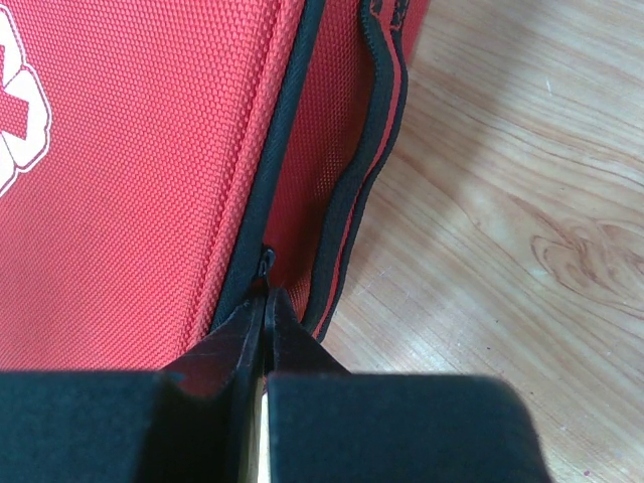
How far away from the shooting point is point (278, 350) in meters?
0.087

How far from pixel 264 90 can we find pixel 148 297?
0.071 metres

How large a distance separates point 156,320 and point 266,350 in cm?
4.9

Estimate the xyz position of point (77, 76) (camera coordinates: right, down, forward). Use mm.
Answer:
(-72, -49, 121)

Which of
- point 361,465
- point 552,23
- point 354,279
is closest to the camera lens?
point 361,465

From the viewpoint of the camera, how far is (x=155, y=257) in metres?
0.122

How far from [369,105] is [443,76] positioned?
2.18 inches

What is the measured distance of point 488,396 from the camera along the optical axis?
0.110 feet

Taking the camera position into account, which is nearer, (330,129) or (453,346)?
(330,129)

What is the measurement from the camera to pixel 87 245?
134mm

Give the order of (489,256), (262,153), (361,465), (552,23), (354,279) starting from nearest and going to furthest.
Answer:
1. (361,465)
2. (262,153)
3. (552,23)
4. (489,256)
5. (354,279)

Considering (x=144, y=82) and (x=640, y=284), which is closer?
(x=144, y=82)

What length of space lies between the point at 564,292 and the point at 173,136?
0.144 m

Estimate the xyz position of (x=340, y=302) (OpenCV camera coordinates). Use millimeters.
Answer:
(8, 29, 205)

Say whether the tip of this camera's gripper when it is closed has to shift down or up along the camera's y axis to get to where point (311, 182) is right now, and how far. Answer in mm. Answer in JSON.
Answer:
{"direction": "up", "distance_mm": 36}

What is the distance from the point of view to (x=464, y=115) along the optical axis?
165 mm

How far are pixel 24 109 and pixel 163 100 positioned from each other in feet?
0.204

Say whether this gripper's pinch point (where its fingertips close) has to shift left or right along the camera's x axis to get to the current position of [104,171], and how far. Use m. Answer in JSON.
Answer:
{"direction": "left", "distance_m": 0.047}

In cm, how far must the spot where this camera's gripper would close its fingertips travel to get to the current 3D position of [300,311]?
1.3

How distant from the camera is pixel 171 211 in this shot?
0.379 feet

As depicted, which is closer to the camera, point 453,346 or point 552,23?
point 552,23

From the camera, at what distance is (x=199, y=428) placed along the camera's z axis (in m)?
0.045

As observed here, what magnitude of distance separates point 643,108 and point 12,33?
201 mm

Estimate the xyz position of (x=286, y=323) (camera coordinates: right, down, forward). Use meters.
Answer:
(-0.009, 0.020, 0.104)

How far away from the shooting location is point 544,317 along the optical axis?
6.60 inches

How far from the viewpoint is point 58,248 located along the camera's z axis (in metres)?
0.141

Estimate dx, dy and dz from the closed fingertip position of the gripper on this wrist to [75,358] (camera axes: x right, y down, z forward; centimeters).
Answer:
(-7.1, 2.4, 0.3)
